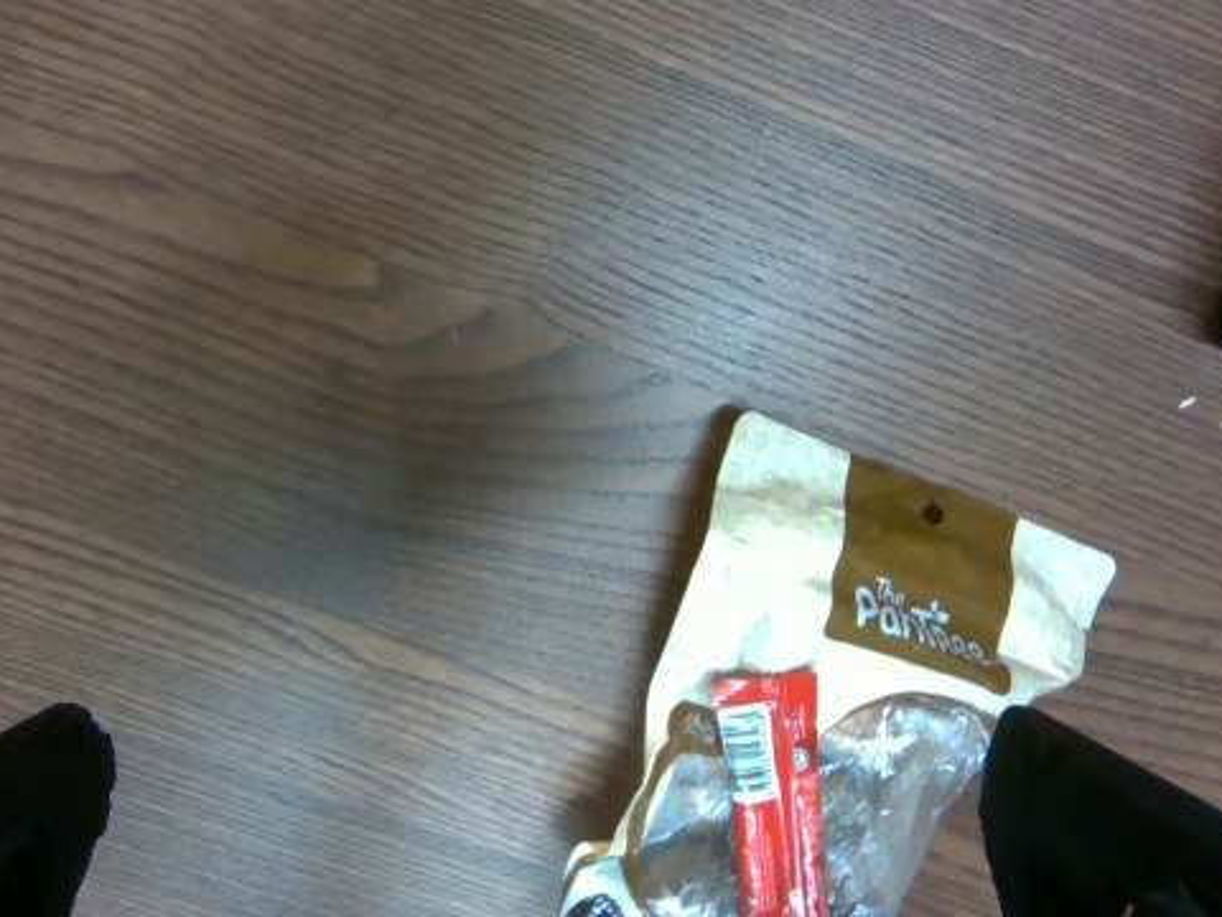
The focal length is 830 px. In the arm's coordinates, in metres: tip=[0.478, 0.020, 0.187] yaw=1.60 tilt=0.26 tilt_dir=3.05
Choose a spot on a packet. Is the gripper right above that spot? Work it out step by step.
Packet: pixel (879, 584)
Spot straight below the gripper: (511, 448)
Offset right in the image: about 0.118 m
Offset up in the image: about -0.037 m
Image right, in the arm's axes = (cos(yaw), sin(yaw)) = (cos(1.60), sin(1.60)) = (-0.029, 1.000)
Image up, in the arm's axes = (-sin(yaw), cos(yaw)) = (-1.000, -0.029)
Move = offset right * image right + offset up * image up = 0.118 * (-0.029, 1.000) + (-0.037) * (-1.000, -0.029) = (0.034, 0.119) m
Goal = tip + move = (0.478, 0.020) + (0.034, 0.119) = (0.512, 0.139) m
Length of the move = sqrt(0.034^2 + 0.119^2) = 0.124 m
Lined up (within 0.02 m)? 0.124 >= 0.02, so no
